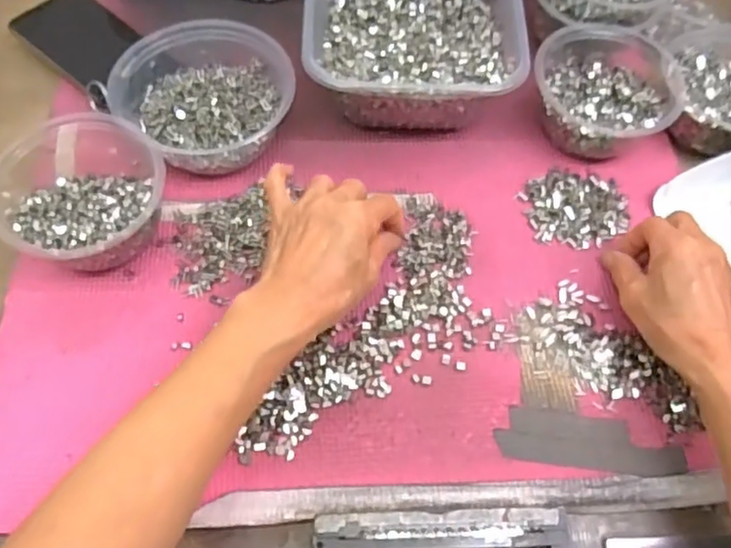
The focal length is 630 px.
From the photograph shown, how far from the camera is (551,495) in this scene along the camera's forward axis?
1.298ft

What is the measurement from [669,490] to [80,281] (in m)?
0.424

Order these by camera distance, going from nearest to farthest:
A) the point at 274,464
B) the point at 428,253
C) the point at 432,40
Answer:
the point at 274,464 → the point at 428,253 → the point at 432,40

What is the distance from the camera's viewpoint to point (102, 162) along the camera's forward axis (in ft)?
1.630

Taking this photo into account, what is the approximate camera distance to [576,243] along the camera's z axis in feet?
1.571

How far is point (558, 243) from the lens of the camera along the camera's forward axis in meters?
0.481

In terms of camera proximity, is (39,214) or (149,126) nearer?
(39,214)

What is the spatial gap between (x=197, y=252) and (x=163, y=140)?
94 millimetres

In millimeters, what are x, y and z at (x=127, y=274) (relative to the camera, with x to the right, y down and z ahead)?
(-174, 0, 464)

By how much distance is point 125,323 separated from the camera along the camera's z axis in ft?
1.460

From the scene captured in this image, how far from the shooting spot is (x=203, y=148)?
48.0 cm

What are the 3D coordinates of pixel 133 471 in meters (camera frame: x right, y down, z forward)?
(-0.111, 0.094, 0.306)

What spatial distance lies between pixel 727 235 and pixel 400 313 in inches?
10.68

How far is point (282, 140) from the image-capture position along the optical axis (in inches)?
20.60

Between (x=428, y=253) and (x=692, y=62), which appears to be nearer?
(x=428, y=253)

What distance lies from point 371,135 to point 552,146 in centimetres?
15.2

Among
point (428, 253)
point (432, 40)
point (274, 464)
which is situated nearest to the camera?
point (274, 464)

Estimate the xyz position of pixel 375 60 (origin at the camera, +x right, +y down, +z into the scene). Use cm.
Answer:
(0.8, -17.4, 51.0)

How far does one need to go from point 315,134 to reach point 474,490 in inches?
12.11

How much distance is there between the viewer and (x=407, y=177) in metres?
0.509

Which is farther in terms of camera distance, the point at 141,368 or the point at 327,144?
the point at 327,144

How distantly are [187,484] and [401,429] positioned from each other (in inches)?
5.70

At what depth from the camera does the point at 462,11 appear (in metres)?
0.545
